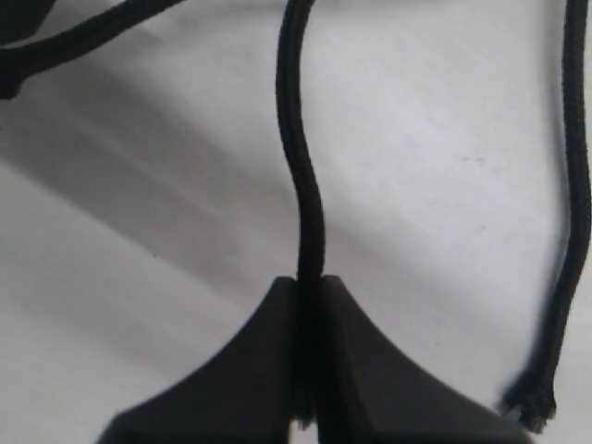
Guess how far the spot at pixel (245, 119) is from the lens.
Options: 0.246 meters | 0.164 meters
0.164 meters
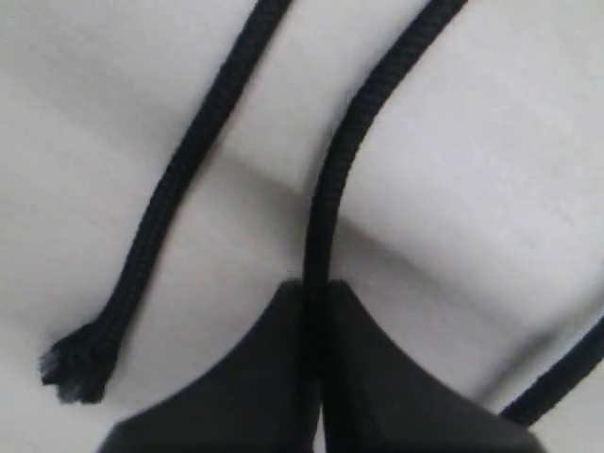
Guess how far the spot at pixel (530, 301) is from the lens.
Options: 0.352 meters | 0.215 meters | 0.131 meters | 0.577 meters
0.131 meters
